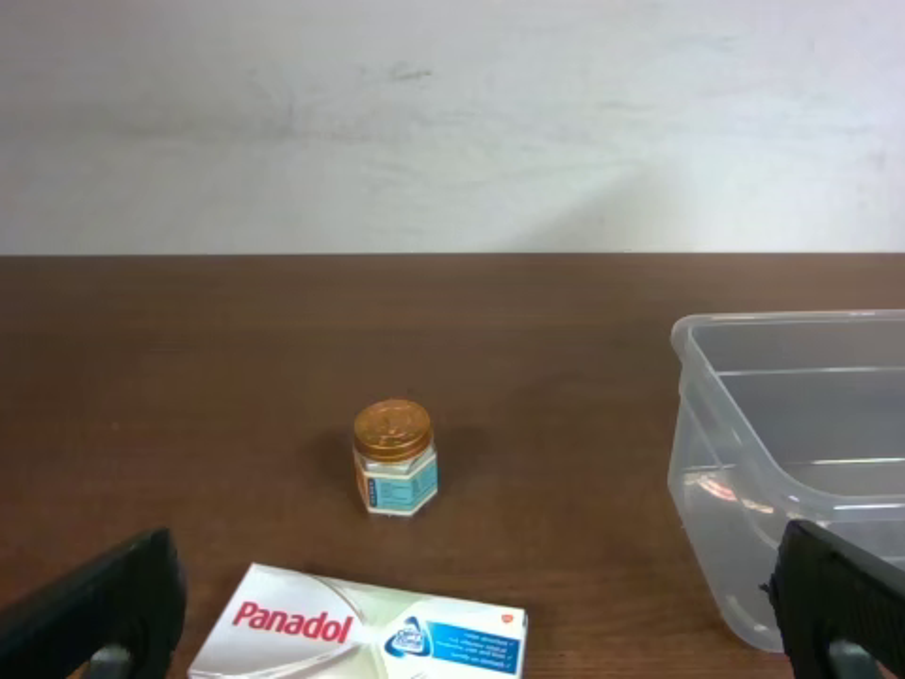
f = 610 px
Query: Along the approach vector, what's the offset from the TCP to the small gold-lidded jar? Measure in centimeters. A rough figure will do. Leave out the unit.
Result: 17
Query: Tool tip moves 22 cm along its heading. Still short of the Panadol box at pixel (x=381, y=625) afterwards? Answer yes or no.
Result: no
Query: lateral/vertical alignment correction for the Panadol box
Measure in centimeters. A rough figure will do. Leave out the unit. Count left and up as positive.
Result: (4, -13)
